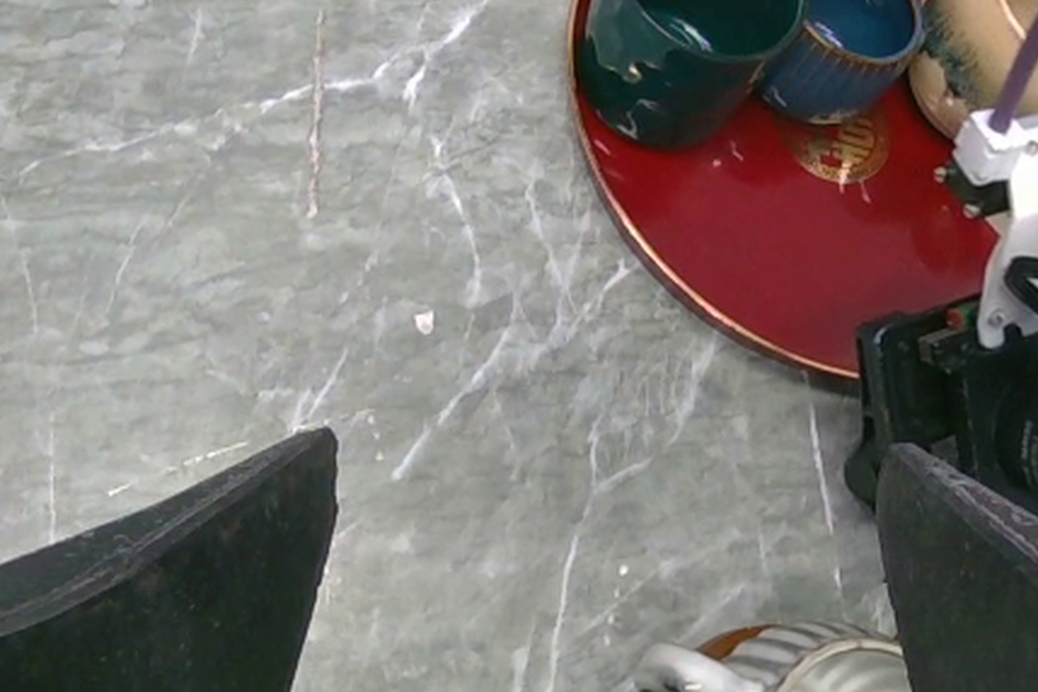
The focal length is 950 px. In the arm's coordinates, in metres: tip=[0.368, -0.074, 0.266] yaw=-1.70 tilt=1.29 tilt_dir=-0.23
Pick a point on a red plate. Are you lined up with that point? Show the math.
Red plate: pixel (799, 233)
Where the gripper would land if lowered vertically: (424, 623)
Offset right in the image ≈ 0.165 m
Offset up in the image ≈ 0.195 m
Image right, in the arm's axes = (cos(yaw), sin(yaw)) = (cos(-1.70), sin(-1.70)) = (-0.129, -0.992)
Image up, in the arm's axes = (-sin(yaw), cos(yaw)) = (0.992, -0.129)
Move = offset right * image right + offset up * image up = 0.165 * (-0.129, -0.992) + 0.195 * (0.992, -0.129) = (0.172, -0.189) m
Goal = tip + move = (0.368, -0.074) + (0.172, -0.189) = (0.540, -0.263) m
Distance to move = sqrt(0.172^2 + (-0.189)^2) = 0.256 m
Lined up (within 0.02 m)? 0.256 >= 0.02, so no
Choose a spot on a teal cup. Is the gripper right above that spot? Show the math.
Teal cup: pixel (698, 8)
Where the gripper would land if lowered vertically: (424, 623)
Offset right in the image ≈ 0.098 m
Offset up in the image ≈ 0.290 m
Image right, in the arm's axes = (cos(yaw), sin(yaw)) = (cos(-1.70), sin(-1.70)) = (-0.129, -0.992)
Image up, in the arm's axes = (-sin(yaw), cos(yaw)) = (0.992, -0.129)
Move = offset right * image right + offset up * image up = 0.098 * (-0.129, -0.992) + 0.290 * (0.992, -0.129) = (0.275, -0.135) m
Goal = tip + move = (0.368, -0.074) + (0.275, -0.135) = (0.643, -0.209) m
Distance to move = sqrt(0.275^2 + (-0.135)^2) = 0.306 m
Lined up (within 0.02 m)? 0.306 >= 0.02, so no
